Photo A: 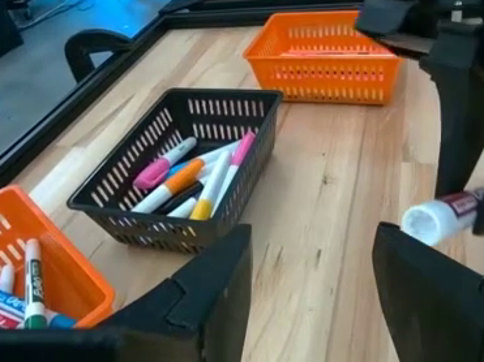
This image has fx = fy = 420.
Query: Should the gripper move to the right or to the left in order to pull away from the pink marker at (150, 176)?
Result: Right.
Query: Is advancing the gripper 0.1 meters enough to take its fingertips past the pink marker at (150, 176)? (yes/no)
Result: No.
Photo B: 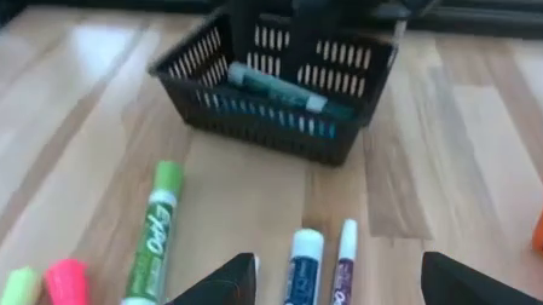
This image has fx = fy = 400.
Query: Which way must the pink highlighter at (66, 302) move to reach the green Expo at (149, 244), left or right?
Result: Right.
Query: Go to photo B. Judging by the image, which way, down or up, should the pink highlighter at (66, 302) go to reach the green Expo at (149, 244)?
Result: Up.
